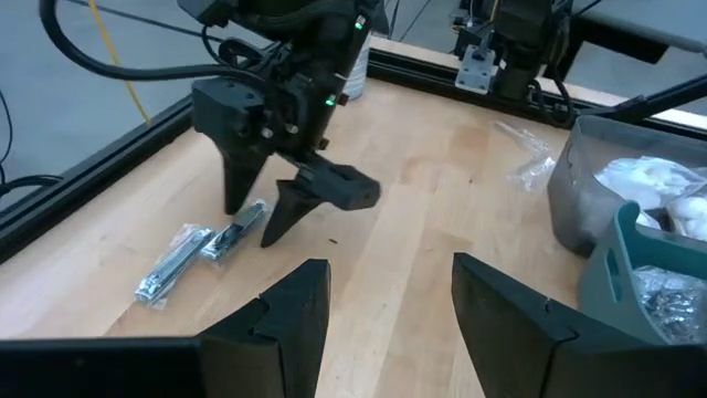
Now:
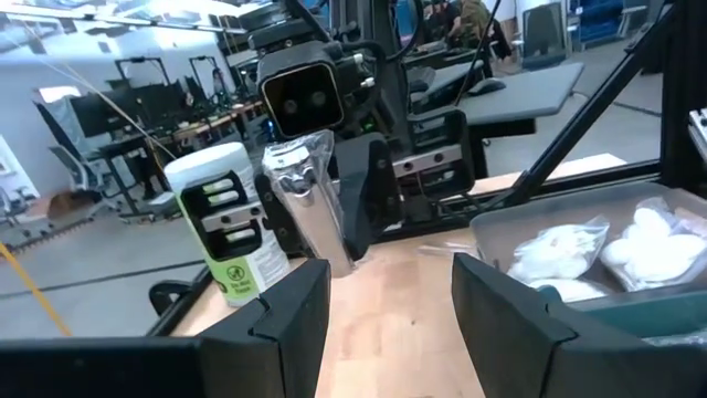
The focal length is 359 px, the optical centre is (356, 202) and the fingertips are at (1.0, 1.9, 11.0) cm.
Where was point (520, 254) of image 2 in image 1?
[614, 167]
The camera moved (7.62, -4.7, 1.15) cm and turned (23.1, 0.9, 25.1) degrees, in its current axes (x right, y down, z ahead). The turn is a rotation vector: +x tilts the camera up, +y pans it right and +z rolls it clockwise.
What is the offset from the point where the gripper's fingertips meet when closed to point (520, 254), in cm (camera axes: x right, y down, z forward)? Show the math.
Same point in image 1: (614, 167)
Lens distortion: small
Corrected for the turn = (614, 167) rotated by (-23.1, -0.9, -25.1) degrees = (594, 205)
Disparity in x = 594 - 520 = 74 px
Pixels from centre = 594 - 356 = 238 px
Depth = (focal length · move right - pixels from centre · move ahead) / disparity = (359 · 7.62 - 238 · 1.15) / 74 = (2735.58 - 273.7) / 74 = 2461.88 / 74 = 33.3 cm
Right of the camera ≈ 15.4 cm
Down from the camera ≈ 4.9 cm
From the fingertips = (right, down, depth) - fingertips = (15.4, 4.9, 33.3) - (1.0, 1.9, 11.0) = (14.4, 3.0, 22.3) cm
Is that point where the fingertips would close? no
